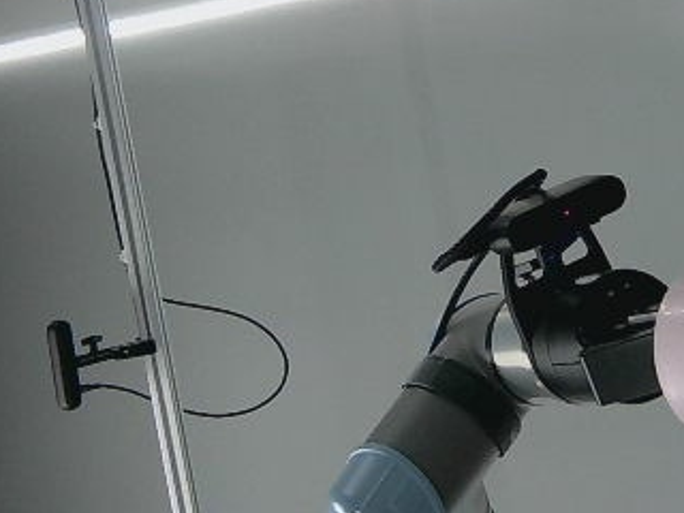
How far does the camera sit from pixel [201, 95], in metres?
Maybe 2.276m.
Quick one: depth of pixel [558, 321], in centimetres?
Roughly 58.3cm.
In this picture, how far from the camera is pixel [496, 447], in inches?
Somewhere near 26.0in.
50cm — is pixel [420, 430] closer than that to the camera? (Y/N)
N
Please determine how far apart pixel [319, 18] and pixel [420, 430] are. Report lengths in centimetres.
About 170.8cm, straight-line.
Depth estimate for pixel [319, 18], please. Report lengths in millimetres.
Looks like 2221mm.
